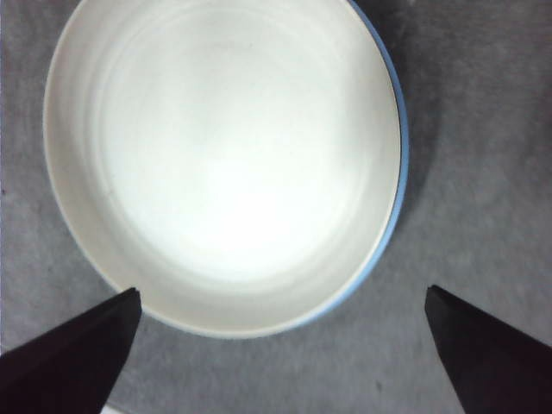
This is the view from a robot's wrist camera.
1. Length of the straight line joining the blue plate seen at (397, 165) and the white plate seen at (220, 165)?
0.107 m.
2. i need the depth for the white plate seen at (220, 165)
0.237 m.
3. How far back from the lens is the blue plate seen at (397, 165)?
0.181 m.
4. How far would I have to move to get from point (254, 225) to point (491, 317) in a straight line?
0.155 m.
5. How much distance separates the camera from point (254, 225)?
0.236 m.
6. Depth reading at point (5, 162)?
0.316 m.
7. Distance from camera to point (190, 388): does it exceed 0.68 m? Return a boolean.
False
8. the depth at point (211, 154)?
0.238 m.
